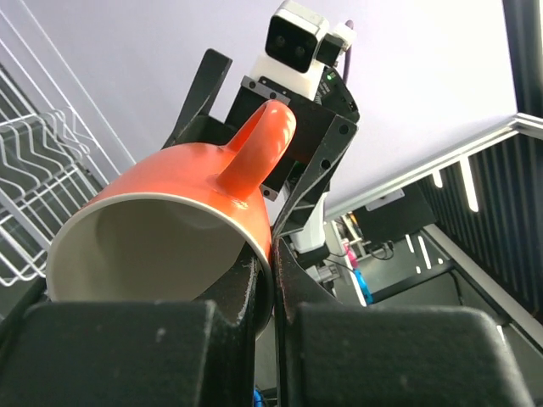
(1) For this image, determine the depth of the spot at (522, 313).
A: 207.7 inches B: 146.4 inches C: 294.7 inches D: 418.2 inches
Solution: B
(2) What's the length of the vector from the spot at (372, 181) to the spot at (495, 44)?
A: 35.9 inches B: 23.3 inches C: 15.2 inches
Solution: C
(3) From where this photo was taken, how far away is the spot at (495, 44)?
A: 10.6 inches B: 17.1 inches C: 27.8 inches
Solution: C
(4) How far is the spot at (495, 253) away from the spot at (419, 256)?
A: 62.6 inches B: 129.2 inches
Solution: A
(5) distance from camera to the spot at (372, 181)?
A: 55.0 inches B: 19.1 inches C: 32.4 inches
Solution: C
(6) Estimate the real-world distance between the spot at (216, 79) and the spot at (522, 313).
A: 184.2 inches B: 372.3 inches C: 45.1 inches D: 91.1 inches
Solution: A
